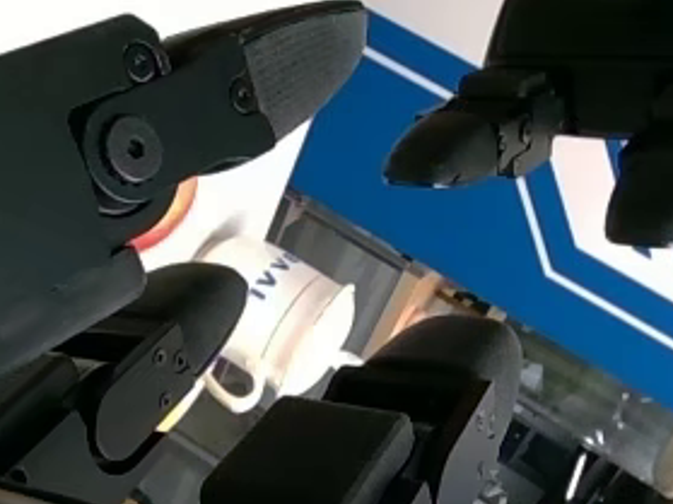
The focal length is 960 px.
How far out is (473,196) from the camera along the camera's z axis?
4.174ft

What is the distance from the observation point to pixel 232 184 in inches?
26.23

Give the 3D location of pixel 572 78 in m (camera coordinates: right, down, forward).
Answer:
(0.079, -0.058, 0.325)

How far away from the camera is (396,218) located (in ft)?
4.456

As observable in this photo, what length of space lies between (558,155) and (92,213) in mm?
1143

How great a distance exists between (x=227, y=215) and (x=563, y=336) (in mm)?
691

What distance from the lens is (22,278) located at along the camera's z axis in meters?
0.080

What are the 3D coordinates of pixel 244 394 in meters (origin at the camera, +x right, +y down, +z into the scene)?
(-0.064, 0.100, 0.662)

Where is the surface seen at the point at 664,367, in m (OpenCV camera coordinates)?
(0.411, 0.146, 1.195)

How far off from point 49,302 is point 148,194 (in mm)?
14

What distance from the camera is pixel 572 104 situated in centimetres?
33.0

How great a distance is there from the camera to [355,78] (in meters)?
1.324

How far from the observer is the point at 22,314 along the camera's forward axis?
0.266 ft

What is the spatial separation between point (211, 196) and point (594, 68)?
0.363 meters

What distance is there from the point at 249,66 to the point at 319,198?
1.335 metres

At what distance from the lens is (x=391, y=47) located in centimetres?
127.0

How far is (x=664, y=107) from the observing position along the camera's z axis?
0.999 ft
